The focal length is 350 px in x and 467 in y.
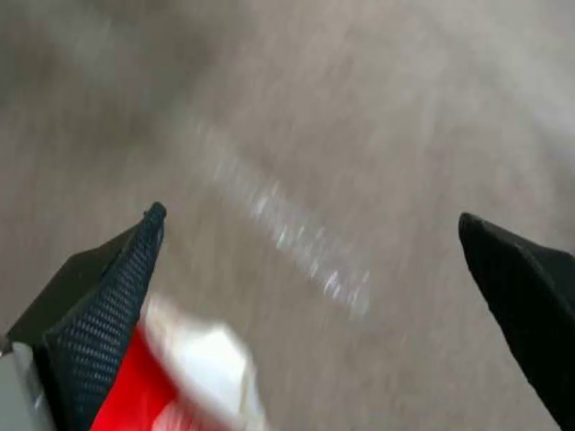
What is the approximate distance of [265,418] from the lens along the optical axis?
0.247m

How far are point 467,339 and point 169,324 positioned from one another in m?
0.291

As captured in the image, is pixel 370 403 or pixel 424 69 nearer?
pixel 370 403

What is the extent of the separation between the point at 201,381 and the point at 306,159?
0.667 ft

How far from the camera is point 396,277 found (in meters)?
0.348

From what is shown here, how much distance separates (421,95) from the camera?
1.686 feet

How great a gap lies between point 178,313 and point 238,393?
0.206 ft

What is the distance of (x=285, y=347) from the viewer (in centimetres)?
27.5

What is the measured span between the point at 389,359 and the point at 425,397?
41mm

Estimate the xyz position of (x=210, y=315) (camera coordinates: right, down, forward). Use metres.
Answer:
(-0.059, 0.058, 0.263)

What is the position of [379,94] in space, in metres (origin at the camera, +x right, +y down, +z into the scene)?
(0.125, -0.123, 0.472)

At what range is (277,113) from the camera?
382 millimetres

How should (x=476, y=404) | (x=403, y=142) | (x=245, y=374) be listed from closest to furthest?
(x=245, y=374) → (x=476, y=404) → (x=403, y=142)

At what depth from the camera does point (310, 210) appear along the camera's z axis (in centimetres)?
34.3

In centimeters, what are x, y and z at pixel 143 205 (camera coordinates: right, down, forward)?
(-11.7, -0.6, 27.9)

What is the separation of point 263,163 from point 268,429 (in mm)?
185

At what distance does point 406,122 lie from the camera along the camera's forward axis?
470 mm

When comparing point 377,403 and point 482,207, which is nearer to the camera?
point 377,403

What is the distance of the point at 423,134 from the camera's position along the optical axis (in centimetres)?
47.4

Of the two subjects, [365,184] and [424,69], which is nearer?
[365,184]

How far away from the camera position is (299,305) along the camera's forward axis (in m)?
0.295

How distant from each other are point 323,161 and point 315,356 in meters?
0.165

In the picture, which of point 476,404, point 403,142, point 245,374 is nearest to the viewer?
point 245,374
